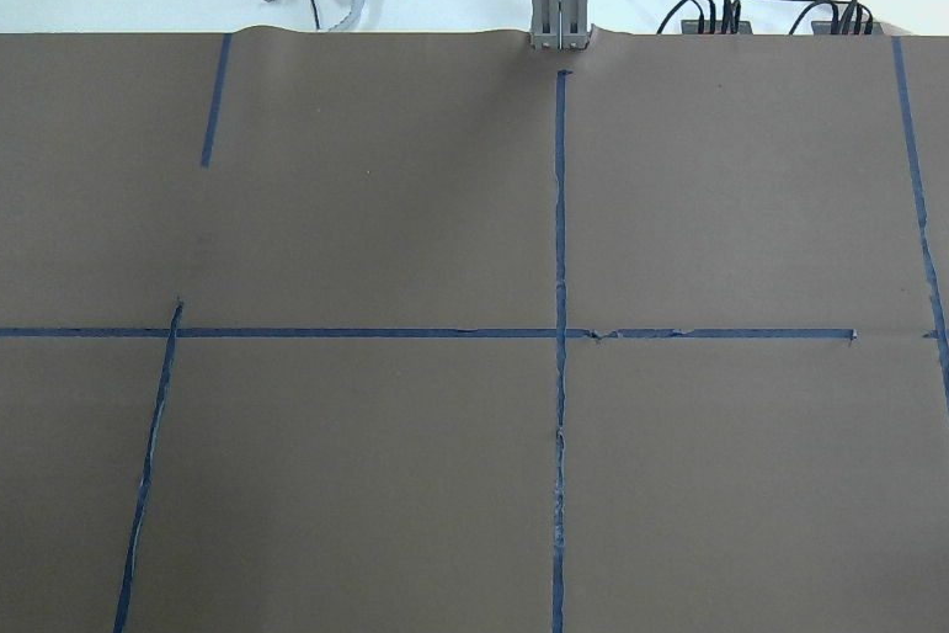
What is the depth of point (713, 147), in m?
0.98
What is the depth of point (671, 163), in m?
0.98
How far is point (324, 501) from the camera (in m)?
0.83
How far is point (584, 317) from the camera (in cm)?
90.3
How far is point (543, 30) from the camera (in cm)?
100.6
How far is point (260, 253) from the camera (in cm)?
93.0
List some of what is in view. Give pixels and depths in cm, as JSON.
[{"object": "aluminium frame post", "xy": [558, 21], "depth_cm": 99.2}]
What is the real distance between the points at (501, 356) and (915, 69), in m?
0.61
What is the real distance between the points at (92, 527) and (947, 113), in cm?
102.1
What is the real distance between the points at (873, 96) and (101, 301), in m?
0.89
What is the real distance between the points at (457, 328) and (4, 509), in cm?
46.6
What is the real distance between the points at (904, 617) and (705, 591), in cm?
18.3
